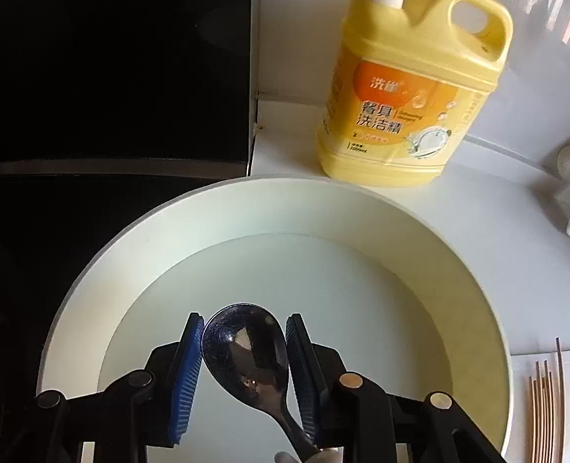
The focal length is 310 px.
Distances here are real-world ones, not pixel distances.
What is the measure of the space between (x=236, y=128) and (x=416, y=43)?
0.163m

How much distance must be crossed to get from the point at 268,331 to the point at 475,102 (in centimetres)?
23.8

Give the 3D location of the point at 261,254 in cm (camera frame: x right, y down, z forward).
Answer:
(-1.7, 1.7, 22.2)

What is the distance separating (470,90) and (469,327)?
177 millimetres

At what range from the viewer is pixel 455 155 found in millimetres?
341

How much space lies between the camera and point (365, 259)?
0.233 metres

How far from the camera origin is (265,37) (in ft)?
0.819

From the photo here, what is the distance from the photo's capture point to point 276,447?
157 millimetres

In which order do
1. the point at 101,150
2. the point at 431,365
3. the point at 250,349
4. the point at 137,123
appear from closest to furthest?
1. the point at 250,349
2. the point at 431,365
3. the point at 137,123
4. the point at 101,150

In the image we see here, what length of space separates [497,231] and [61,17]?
0.473 metres

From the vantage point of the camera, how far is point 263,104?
0.309 m

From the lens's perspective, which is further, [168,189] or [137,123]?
[168,189]

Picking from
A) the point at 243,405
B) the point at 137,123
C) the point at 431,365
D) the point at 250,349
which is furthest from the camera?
the point at 137,123

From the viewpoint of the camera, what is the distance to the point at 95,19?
147mm

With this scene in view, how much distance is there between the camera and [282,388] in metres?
0.105

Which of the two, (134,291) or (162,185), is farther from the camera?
(162,185)

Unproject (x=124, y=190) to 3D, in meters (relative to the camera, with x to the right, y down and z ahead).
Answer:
(-0.156, -0.042, 0.268)

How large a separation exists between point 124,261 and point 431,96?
0.802 feet

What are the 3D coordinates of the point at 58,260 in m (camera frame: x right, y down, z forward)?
(-0.204, 0.025, 0.221)

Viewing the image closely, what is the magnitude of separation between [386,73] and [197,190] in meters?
0.153

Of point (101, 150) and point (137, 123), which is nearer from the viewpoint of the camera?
point (137, 123)

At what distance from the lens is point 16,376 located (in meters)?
0.125

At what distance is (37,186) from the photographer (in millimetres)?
262
